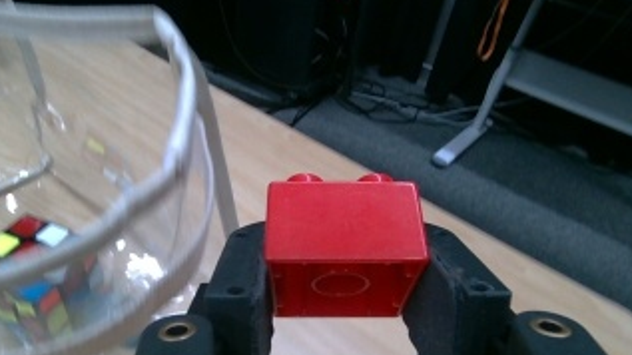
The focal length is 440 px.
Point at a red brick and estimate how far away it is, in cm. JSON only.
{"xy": [343, 248], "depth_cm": 8.6}
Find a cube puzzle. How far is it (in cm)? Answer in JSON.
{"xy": [4, 244], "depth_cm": 25.9}
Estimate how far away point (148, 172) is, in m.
0.413
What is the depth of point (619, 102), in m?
1.559
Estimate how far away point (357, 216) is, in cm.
9.0
